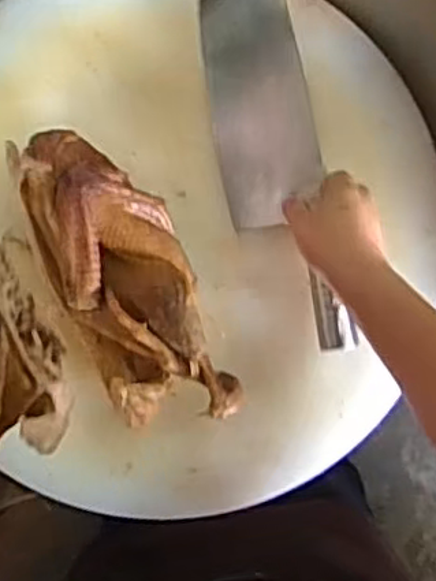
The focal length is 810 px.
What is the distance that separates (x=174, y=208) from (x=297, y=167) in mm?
113

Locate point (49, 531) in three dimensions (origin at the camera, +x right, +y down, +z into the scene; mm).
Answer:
(-232, 334, 1138)

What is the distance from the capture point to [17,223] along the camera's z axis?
2.234ft

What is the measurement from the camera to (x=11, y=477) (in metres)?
0.682

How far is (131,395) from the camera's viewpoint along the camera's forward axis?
2.081 feet

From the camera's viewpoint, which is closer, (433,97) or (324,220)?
(324,220)

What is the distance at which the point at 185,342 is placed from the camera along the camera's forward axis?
634 millimetres

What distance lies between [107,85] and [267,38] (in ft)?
0.471

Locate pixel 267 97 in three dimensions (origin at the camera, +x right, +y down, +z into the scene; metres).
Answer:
(0.041, -0.162, 0.677)

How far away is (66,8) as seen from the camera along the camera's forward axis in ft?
2.324

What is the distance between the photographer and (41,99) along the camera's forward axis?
69.7cm

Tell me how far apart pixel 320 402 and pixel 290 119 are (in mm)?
240

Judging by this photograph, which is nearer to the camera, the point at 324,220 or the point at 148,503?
the point at 324,220

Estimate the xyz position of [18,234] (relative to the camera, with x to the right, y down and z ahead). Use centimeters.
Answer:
(-16.6, -4.7, 68.2)

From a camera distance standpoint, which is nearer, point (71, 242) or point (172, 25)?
point (71, 242)

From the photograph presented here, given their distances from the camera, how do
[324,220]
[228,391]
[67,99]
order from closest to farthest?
1. [324,220]
2. [228,391]
3. [67,99]

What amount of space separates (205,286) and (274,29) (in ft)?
0.731

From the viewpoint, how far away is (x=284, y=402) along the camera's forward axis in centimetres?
68.8

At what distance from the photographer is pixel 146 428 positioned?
67.6cm

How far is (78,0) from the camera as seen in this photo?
710 millimetres

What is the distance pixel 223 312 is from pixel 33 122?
228mm

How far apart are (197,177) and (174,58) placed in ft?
0.344

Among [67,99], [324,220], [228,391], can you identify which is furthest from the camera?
[67,99]
